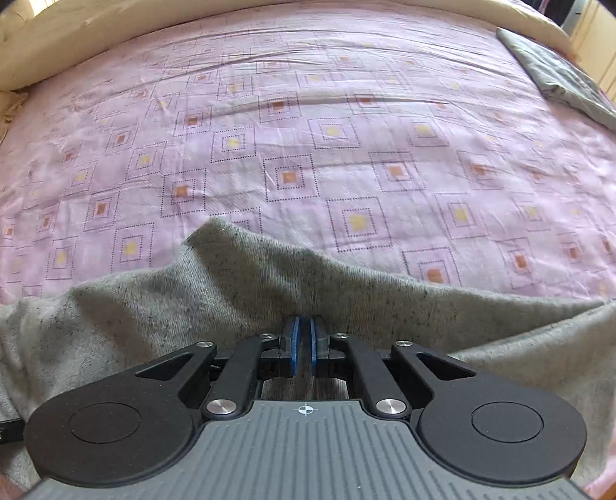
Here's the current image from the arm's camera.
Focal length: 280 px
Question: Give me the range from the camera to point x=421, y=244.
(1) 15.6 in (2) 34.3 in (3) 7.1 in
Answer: 3

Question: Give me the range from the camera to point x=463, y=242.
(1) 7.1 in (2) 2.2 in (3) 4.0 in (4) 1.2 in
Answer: 1

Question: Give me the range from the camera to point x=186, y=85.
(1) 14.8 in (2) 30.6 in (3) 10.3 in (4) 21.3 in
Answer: 3

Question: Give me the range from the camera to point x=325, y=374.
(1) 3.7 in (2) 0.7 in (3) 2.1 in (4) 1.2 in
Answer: 1

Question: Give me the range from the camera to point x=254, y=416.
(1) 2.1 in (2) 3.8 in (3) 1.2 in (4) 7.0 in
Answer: 1

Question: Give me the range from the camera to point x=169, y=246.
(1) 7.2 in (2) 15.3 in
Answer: 1

